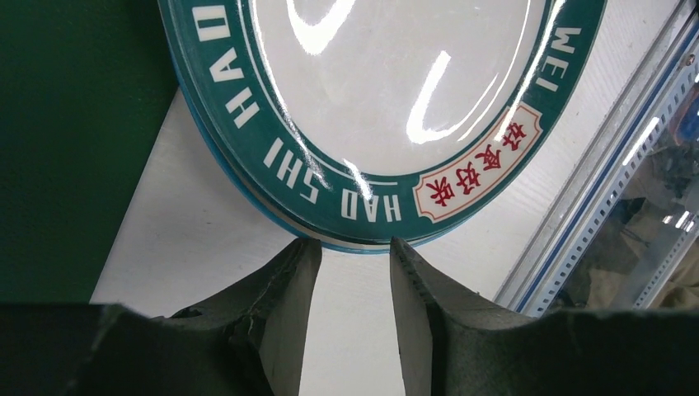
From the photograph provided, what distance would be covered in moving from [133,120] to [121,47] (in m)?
0.02

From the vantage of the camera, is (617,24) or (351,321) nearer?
(351,321)

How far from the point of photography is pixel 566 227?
1.098 feet

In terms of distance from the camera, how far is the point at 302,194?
0.470 ft

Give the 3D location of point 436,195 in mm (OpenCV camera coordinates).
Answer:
(41, -3, 180)

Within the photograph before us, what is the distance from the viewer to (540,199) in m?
0.29

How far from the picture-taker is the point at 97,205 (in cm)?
12.3

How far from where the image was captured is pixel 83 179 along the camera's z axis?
118mm

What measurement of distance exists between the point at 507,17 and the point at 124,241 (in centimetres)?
19.8

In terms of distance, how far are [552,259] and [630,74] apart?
6.79 inches

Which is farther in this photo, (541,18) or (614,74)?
(614,74)

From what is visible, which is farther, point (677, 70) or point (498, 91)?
point (677, 70)

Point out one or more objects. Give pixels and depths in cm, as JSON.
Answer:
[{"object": "dark green placemat", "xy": [66, 124], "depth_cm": 11.0}]

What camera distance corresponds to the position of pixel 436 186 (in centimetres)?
18.0

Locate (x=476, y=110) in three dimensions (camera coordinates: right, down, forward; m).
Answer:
(0.064, -0.048, 0.187)

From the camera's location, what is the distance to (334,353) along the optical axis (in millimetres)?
224

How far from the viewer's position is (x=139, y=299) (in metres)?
0.14

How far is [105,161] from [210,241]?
4.9cm
